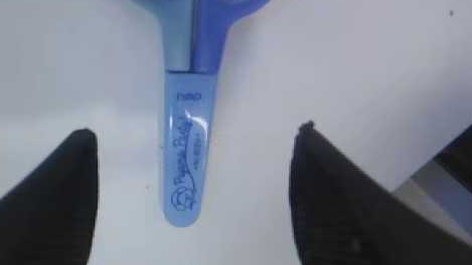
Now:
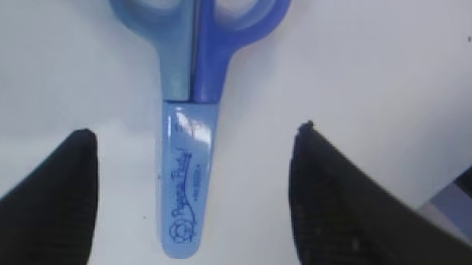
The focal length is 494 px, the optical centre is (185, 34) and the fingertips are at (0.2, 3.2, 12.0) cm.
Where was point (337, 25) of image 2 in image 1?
out of view
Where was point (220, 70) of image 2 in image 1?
[219, 41]
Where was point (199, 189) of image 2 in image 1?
[199, 158]
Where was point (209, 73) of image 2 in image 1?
[209, 44]
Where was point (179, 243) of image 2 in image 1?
[180, 210]
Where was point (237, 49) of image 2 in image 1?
[234, 21]
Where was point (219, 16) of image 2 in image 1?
out of view
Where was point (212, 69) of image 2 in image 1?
[212, 40]
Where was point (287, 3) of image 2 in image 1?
out of view
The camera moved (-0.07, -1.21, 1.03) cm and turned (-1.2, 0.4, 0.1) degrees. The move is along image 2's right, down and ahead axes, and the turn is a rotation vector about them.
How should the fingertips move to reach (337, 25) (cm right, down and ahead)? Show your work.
Match in image 1: out of view, so can't triangulate
Depth: about 15.0 cm
Right of the camera = (x - centre x) * depth / focal length = (337 - 185) * 15.0 / 494 = 4.6 cm
Down from the camera = (y - centre y) * depth / focal length = (25 - 34) * 15.0 / 494 = -0.3 cm
Offset = (right, down, depth) - fingertips = (4.6, -0.3, 15.0) - (0.2, 3.2, 12.0) = (4.4, -3.5, 3.0) cm
Between the fingers? no
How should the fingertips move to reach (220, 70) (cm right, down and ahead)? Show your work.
Match in image 1: (219, 41)
Lens distortion: small
Without the rotation = (219, 41) rotated by (1.2, -0.4, -0.1) degrees = (216, 31)
Disparity in y = 31 - 70 = -39 px
Pixels from centre = 31 - 34 = -3 px
Depth = (focal length * move down - pixels from centre * move ahead) / disparity = (494 * (-1.21) - (-3) * 1.03) / (-39) = (-597.74 - (-3.09)) / (-39) = -594.65 / (-39) = 15.2 cm
Right of the camera = (x - centre x) * depth / focal length = (220 - 185) * 15.2 / 494 = 1.1 cm
Down from the camera = (y - centre y) * depth / focal length = (70 - 34) * 15.2 / 494 = 1.1 cm
Offset = (right, down, depth) - fingertips = (1.1, 1.1, 15.2) - (0.2, 3.2, 12.0) = (0.9, -2.1, 3.2) cm
Between the fingers? no
